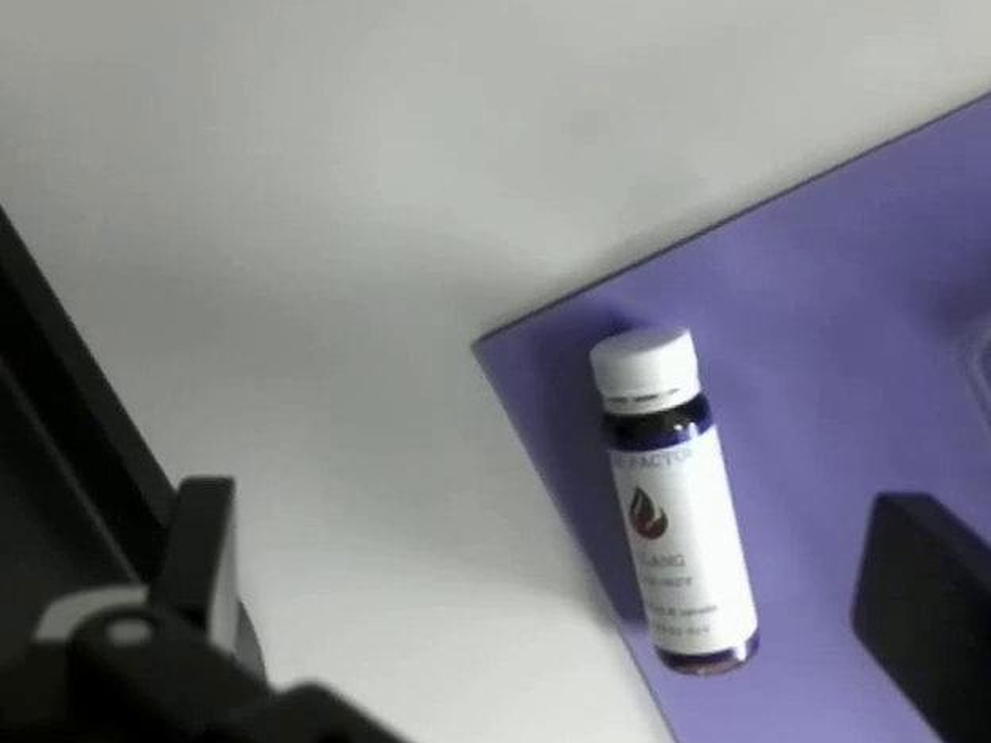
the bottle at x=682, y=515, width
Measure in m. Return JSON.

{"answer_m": 0.024}

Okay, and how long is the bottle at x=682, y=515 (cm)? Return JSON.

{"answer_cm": 7.9}

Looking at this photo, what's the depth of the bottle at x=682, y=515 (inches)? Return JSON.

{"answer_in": 9.7}

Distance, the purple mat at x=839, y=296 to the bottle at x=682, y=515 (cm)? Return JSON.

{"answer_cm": 6.0}

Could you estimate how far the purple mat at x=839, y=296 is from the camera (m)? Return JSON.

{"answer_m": 0.254}

